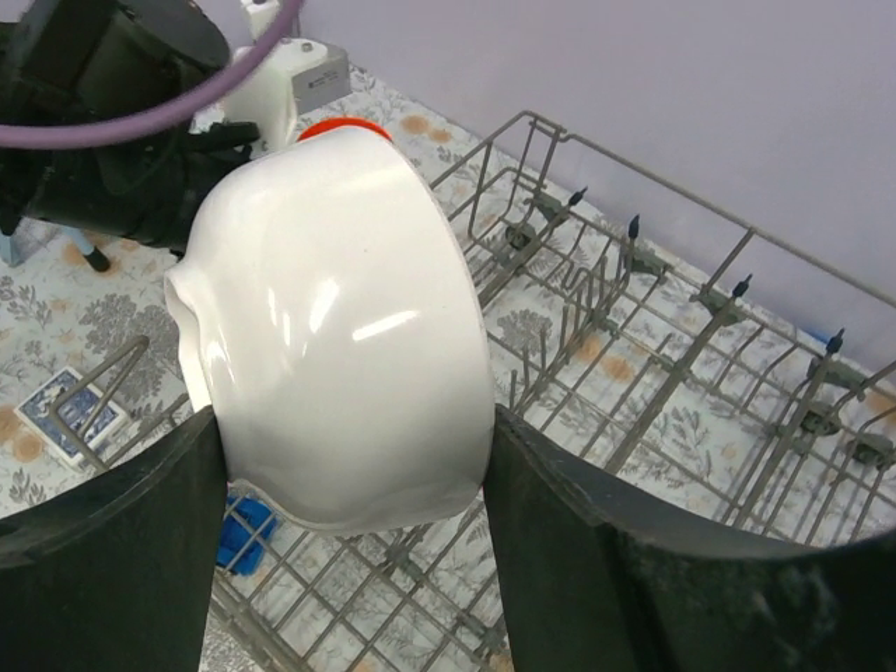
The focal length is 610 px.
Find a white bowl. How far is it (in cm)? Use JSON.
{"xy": [325, 308], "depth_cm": 12.0}
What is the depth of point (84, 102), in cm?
23.9
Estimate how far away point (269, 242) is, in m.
0.126
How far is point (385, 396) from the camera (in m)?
0.121
